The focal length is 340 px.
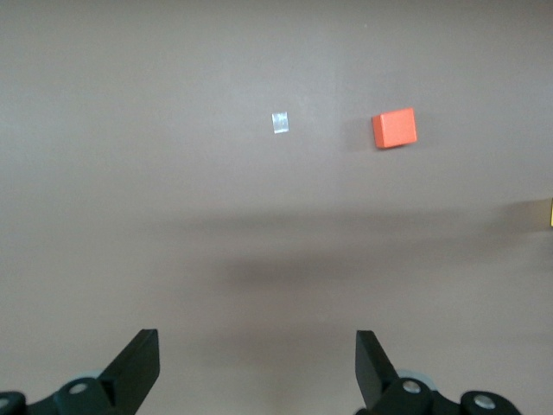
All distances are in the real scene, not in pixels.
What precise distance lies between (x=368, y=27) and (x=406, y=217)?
31.0 cm

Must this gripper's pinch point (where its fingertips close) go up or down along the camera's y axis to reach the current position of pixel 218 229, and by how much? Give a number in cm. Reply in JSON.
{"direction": "up", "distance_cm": 3.1}

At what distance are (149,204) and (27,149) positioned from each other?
0.725 ft

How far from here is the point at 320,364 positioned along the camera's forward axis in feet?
2.053

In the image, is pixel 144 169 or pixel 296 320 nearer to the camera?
pixel 144 169

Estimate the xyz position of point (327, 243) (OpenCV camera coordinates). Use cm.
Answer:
(8.4, 5.6, 58.0)

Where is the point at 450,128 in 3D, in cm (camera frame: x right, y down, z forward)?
(27.7, -13.4, 53.8)

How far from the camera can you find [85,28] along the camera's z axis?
518mm

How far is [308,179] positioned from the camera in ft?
1.833

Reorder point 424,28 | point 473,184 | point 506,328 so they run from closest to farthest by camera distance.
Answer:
point 424,28 < point 473,184 < point 506,328

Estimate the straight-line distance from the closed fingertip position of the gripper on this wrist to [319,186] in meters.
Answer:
0.417

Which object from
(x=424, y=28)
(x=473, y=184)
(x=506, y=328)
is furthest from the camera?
(x=506, y=328)

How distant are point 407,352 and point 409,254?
0.625ft

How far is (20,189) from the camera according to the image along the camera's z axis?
0.569 metres

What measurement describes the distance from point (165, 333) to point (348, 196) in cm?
41.7

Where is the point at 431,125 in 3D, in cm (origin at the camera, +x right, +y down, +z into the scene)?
(24.6, -13.8, 53.8)

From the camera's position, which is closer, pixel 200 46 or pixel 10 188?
pixel 200 46

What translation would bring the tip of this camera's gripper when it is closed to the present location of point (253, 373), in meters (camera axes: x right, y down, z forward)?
(-0.038, 0.245, 0.468)

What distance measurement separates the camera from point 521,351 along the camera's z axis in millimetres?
616

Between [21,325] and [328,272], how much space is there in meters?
0.581

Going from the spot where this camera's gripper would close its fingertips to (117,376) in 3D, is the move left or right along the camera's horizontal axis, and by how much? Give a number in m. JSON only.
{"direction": "left", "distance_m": 0.045}

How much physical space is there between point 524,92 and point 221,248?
55.3 centimetres

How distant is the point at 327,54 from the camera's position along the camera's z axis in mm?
520

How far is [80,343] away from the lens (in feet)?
2.062

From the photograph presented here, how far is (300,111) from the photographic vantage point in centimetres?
53.7

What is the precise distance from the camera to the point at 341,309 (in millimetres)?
604

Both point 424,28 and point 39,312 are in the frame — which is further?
point 39,312
